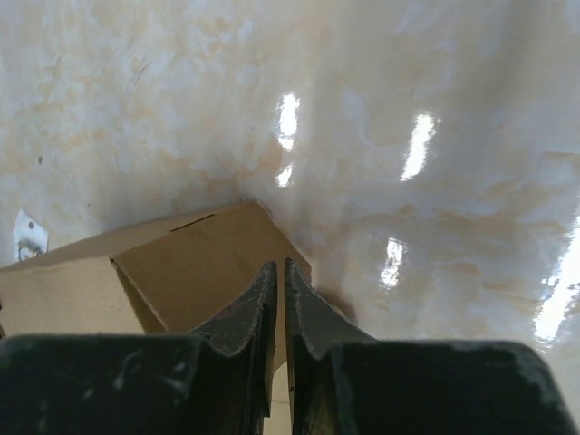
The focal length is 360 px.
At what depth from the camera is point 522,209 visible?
14.1 centimetres

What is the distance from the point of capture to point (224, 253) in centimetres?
17.5

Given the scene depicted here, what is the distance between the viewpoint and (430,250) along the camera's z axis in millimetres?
164

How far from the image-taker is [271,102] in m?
0.187

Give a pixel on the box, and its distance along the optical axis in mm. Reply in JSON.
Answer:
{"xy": [181, 272], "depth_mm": 153}

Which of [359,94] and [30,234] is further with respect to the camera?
[30,234]

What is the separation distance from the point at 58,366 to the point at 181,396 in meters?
0.012

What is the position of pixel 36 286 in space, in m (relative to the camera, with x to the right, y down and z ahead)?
(-0.134, 0.035, 0.185)

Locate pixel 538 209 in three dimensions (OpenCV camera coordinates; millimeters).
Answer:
(98, -4, 138)

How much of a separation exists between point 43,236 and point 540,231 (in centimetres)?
42.6

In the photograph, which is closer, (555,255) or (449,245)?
(555,255)

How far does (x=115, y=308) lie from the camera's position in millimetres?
147

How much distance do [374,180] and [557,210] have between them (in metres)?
0.073

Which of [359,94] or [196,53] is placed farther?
[196,53]

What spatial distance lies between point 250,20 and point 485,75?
11.6 cm

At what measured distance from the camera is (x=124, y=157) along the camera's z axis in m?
0.264

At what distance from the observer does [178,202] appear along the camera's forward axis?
246 mm

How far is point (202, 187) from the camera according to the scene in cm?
23.0
